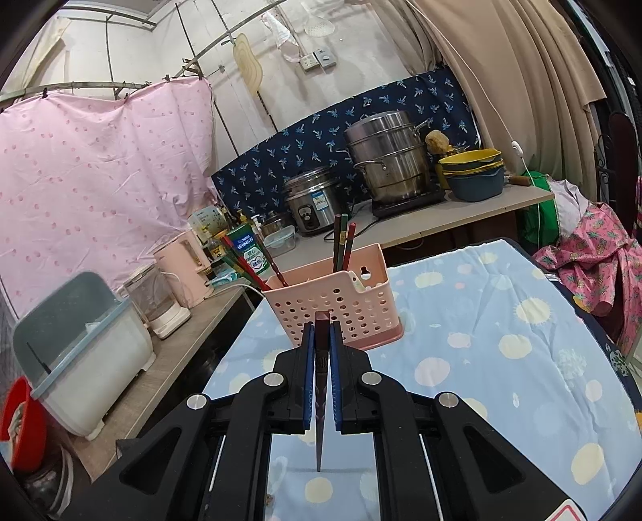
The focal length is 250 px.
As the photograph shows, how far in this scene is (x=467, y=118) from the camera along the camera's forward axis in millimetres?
827

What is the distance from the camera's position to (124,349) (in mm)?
429

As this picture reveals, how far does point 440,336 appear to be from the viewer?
332 millimetres

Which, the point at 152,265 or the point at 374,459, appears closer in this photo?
the point at 374,459

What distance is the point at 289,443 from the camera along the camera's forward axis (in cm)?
26.7

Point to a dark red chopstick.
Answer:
(319, 400)

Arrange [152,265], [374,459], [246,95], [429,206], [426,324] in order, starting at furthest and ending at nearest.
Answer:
[246,95], [429,206], [152,265], [426,324], [374,459]

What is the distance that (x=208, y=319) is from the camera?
0.638 metres

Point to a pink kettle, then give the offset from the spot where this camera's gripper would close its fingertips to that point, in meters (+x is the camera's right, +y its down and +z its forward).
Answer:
[184,271], offset (-0.476, -0.028, 0.635)

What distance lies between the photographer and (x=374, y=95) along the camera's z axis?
0.956 m

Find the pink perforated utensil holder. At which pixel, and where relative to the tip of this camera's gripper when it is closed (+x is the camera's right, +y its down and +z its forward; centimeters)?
(338, 304), offset (2.1, 1.3, 22.4)

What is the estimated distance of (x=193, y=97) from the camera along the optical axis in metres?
1.035

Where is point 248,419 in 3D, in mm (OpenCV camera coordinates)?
(-19, 39, 54)

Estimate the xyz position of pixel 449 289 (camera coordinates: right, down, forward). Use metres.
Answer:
(0.236, 0.038, 0.423)

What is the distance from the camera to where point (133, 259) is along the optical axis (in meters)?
0.756

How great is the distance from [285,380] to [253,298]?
34.99 inches

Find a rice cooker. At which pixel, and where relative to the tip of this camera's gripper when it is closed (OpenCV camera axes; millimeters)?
(313, 200), offset (-38, -315, 846)

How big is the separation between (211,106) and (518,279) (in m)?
1.670

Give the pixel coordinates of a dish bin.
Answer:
(80, 353)

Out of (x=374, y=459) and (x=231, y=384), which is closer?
(x=374, y=459)

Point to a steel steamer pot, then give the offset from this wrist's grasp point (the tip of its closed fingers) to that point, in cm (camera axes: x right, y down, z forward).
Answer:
(389, 160), offset (22.4, -40.7, 64.0)

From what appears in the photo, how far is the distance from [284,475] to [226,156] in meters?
1.552

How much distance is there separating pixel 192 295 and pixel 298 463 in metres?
0.709
